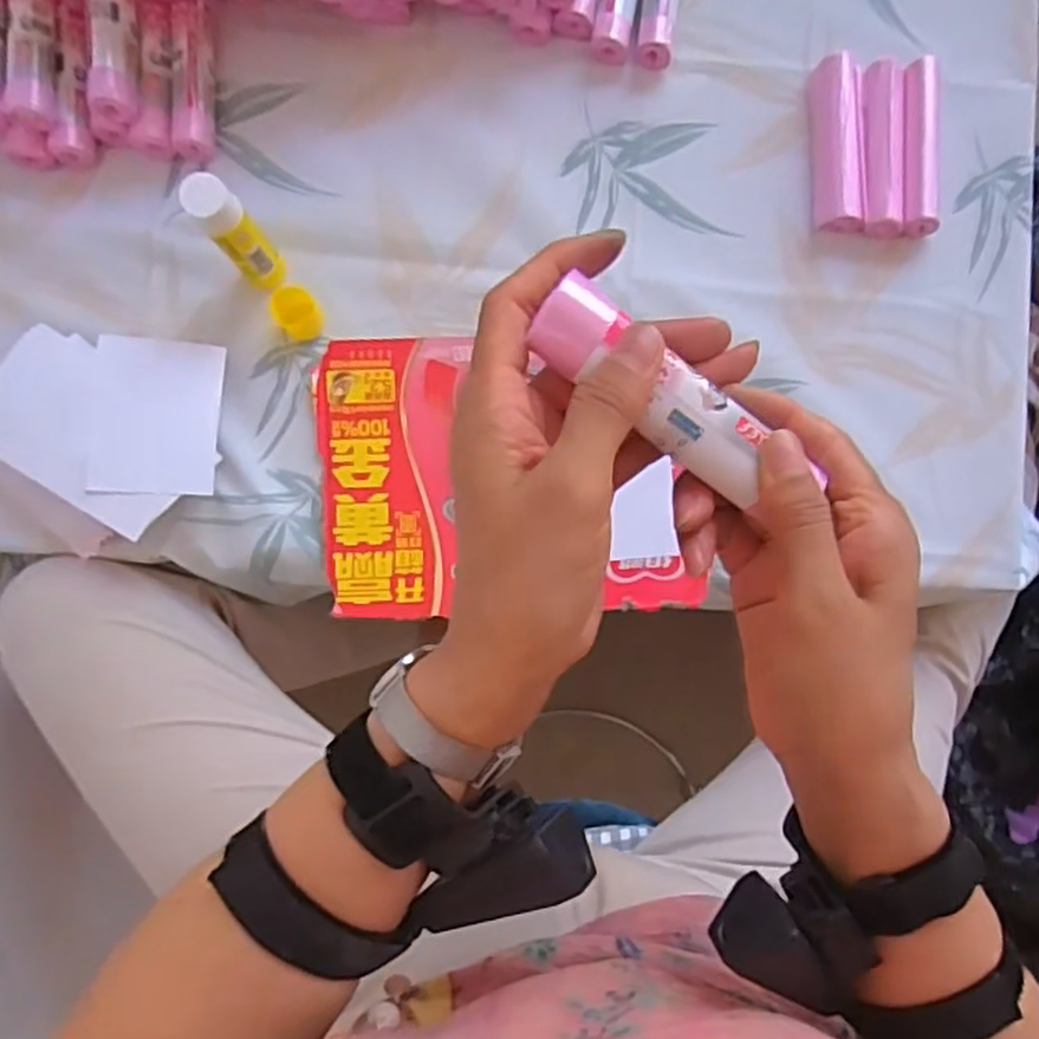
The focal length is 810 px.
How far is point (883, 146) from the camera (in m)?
0.578
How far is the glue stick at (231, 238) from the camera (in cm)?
52.7
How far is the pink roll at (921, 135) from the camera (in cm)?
58.5
